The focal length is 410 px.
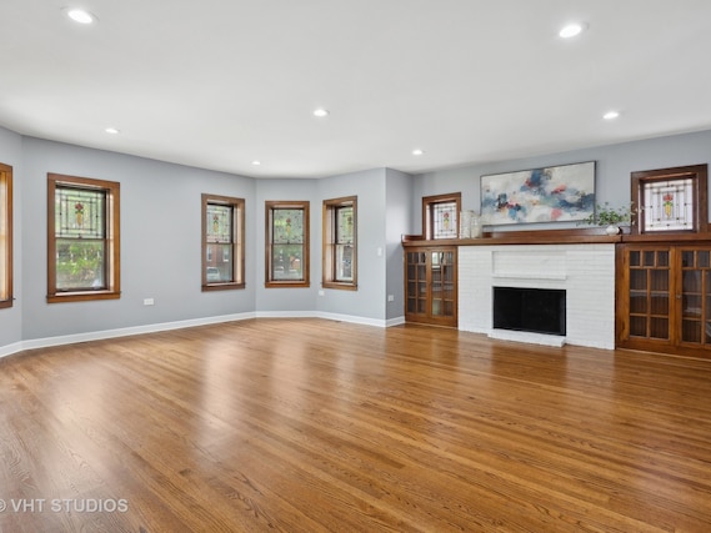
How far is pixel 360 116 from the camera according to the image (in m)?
4.45

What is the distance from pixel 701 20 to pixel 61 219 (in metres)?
6.77

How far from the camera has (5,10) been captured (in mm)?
2507

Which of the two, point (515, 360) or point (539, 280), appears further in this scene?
point (539, 280)

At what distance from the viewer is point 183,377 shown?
3.99m

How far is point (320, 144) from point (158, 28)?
293cm

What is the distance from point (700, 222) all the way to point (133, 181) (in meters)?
7.52

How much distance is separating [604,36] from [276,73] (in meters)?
2.40

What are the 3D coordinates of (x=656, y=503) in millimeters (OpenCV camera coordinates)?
(1443, 1137, 2003)

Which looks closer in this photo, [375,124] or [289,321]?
[375,124]

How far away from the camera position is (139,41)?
9.36 feet

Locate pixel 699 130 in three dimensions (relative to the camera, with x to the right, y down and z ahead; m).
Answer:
(4.10, -1.63, 4.99)

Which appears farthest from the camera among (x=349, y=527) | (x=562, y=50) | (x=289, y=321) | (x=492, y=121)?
(x=289, y=321)

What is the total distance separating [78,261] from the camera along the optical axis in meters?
5.65

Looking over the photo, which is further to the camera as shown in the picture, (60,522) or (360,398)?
(360,398)

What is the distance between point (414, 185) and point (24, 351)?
6254 millimetres

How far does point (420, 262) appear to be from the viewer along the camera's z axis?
7266 millimetres

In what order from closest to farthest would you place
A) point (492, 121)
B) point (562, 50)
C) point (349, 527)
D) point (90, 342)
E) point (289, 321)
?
point (349, 527) → point (562, 50) → point (492, 121) → point (90, 342) → point (289, 321)

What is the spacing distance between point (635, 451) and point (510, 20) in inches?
110

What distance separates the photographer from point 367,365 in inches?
178

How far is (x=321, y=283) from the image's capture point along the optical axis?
7.87 m

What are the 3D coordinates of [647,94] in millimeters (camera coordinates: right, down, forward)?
(2690, -1588, 3844)

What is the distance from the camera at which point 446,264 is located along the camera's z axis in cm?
696
